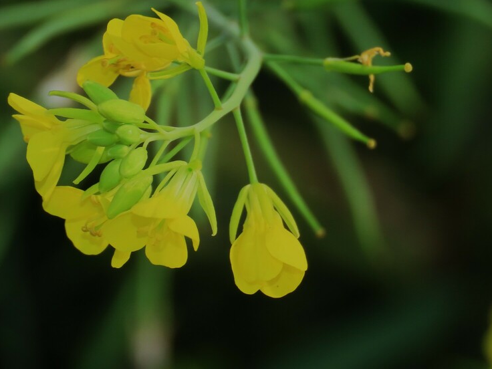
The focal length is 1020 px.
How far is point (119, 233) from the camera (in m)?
0.103
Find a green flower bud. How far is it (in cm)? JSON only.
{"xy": [121, 111], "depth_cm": 10.2}
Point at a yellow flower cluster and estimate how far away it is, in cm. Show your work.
Location: (134, 178)
Endpoints: (62, 91), (276, 297)
Apparent span = √((276 − 62)² + (297 − 91)²) = 297 px
Physical span ≈ 3.0 cm
Depth = focal length × physical span / apparent span = 1020 × 3.0 / 297 = 10.3 cm
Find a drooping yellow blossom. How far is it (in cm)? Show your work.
Location: (138, 53)
Endpoints: (77, 76), (184, 37)
Apparent span = √((184 − 77)² + (76 − 37)²) = 114 px
Physical span ≈ 1.1 cm
Depth = focal length × physical span / apparent span = 1020 × 1.1 / 114 = 9.8 cm
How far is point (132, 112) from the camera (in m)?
0.103
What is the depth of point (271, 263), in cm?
10.4
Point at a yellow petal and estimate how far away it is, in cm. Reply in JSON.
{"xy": [253, 257], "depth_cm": 10.5}
